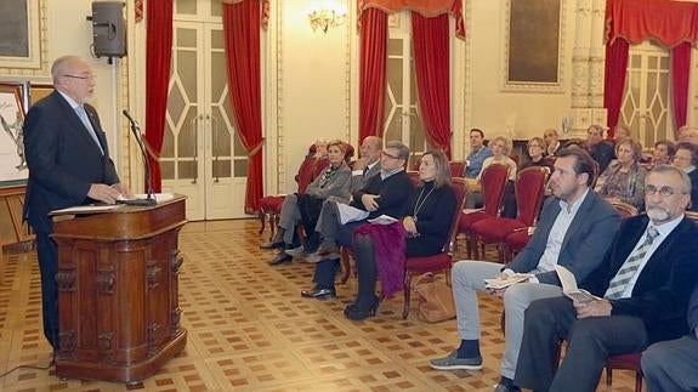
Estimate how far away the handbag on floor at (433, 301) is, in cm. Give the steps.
Endpoints: (433, 274), (433, 323)
Real size ≈ 34.6 cm
Size in pixels = 323 - 274 = 49 px
Focal length ≈ 740 px
Depth = focal length × real size / size in pixels = 740 × 34.6 / 49 = 522.5 cm
